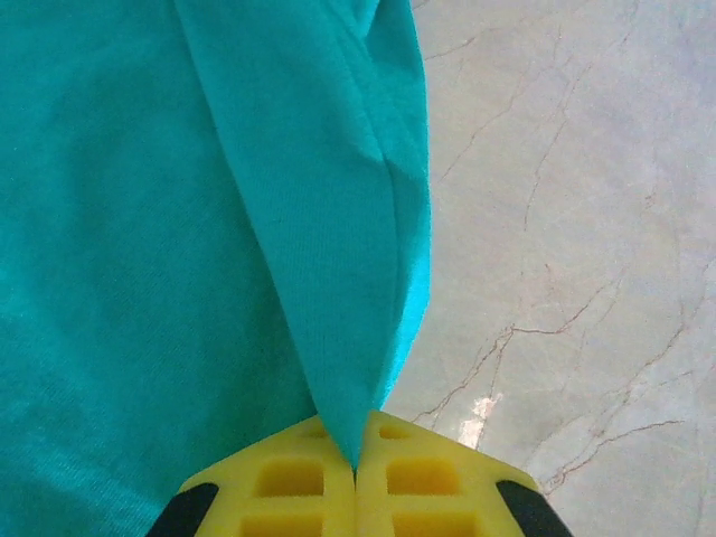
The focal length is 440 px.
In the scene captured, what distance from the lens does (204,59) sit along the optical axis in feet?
0.345

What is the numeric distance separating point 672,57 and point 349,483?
213 millimetres

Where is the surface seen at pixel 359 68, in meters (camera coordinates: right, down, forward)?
(0.002, -0.048, 0.105)

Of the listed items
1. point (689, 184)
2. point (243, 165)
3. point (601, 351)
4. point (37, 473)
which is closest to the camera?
point (37, 473)

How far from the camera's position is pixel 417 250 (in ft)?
0.328

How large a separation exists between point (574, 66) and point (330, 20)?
0.340 feet

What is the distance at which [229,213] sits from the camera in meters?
0.100

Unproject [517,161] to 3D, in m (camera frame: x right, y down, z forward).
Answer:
(0.051, -0.034, 0.136)

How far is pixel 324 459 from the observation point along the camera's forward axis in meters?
0.070

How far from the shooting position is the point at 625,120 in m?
0.158

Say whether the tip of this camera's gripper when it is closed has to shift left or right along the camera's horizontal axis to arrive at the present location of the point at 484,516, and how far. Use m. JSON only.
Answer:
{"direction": "right", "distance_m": 0.016}

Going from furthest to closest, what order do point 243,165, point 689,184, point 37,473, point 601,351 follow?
point 689,184 → point 601,351 → point 243,165 → point 37,473

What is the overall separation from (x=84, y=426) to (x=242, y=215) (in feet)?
0.173

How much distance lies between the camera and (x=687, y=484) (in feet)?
0.379

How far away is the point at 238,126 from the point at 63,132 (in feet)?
0.127

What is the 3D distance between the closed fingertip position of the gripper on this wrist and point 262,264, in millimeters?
42

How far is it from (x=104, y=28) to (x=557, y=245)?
134 mm

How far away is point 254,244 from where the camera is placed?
0.099m

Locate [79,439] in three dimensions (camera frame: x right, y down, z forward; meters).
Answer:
(-0.051, 0.032, 0.082)

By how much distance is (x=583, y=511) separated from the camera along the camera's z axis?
0.105 metres

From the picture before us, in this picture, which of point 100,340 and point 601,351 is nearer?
point 100,340

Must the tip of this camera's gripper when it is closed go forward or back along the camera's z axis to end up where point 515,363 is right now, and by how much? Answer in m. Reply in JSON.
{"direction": "forward", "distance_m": 0.020}

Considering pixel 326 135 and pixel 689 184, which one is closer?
pixel 326 135

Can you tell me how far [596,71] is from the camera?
162 mm

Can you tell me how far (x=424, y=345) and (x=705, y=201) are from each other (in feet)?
0.417

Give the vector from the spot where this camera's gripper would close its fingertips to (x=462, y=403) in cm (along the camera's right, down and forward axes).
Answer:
(2.6, -0.3, 1.2)

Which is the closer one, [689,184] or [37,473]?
[37,473]
